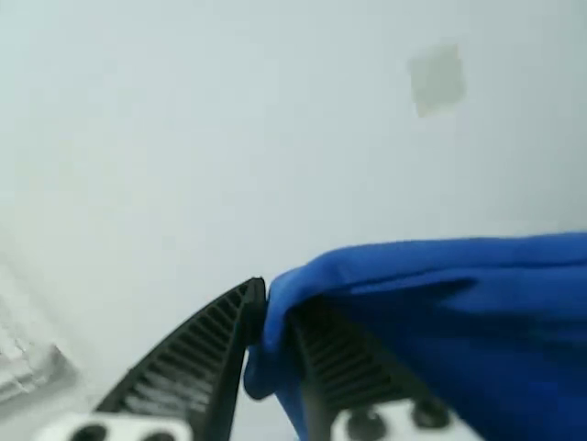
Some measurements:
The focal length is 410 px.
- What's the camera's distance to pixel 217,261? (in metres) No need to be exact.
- Somewhere near 0.50 m.
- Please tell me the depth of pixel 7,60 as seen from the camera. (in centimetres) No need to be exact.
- Roughly 42 cm from the viewpoint.
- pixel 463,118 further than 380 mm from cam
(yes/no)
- yes
